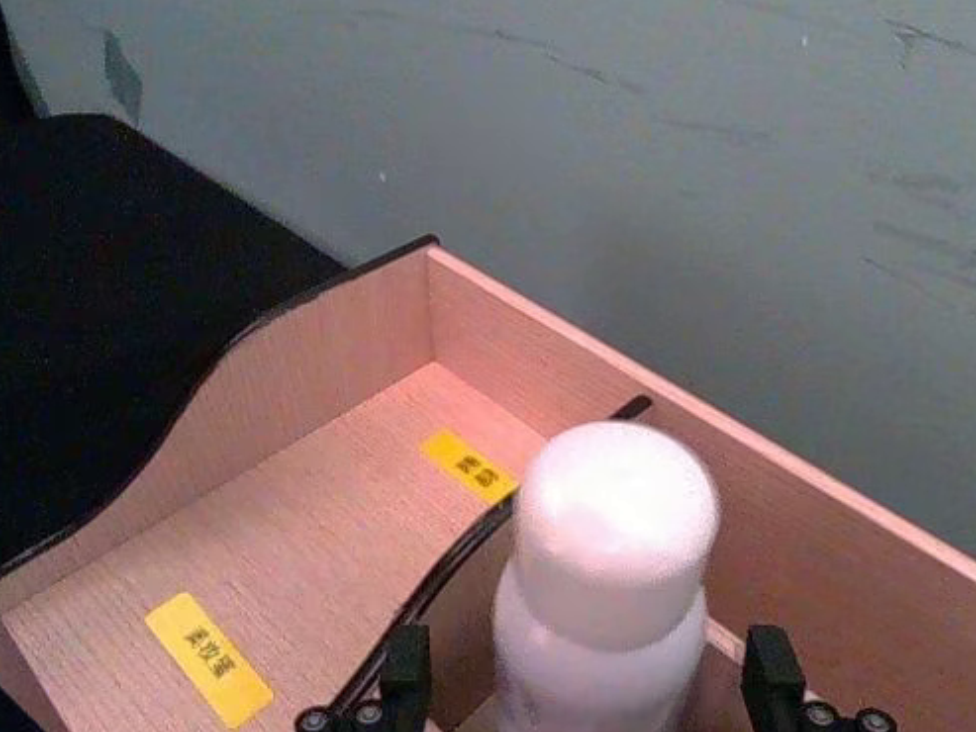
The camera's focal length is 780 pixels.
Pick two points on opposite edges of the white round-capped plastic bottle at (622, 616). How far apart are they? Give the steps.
Real span ≈ 4.1 cm
Endpoints: (496, 601), (703, 626)
Span in the image = √((703 - 496)² + (626 - 601)²) = 209 px
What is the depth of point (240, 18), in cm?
47.3
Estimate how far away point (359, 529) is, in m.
0.260
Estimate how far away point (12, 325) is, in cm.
46.5
